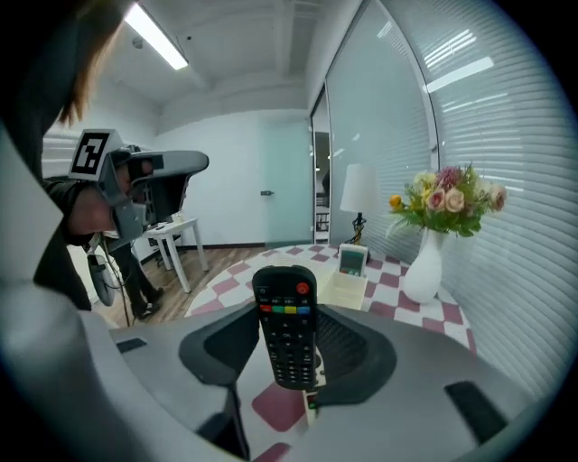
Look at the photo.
**Question:** Find the depth of the spot at pixel (x=305, y=190). Reply in plain English.
**Answer:** 2.28 metres, roughly.

**Question:** Find the depth of the spot at pixel (x=235, y=301). Reply in plain English.
**Answer:** 0.35 metres, roughly.

**Question:** Find the depth of the white side table at (x=174, y=226). Reply in plain English.
**Answer:** 1.25 metres, roughly.

**Question:** Find the depth of the spot at pixel (x=237, y=170). Reply in plain English.
**Answer:** 2.12 metres, roughly.

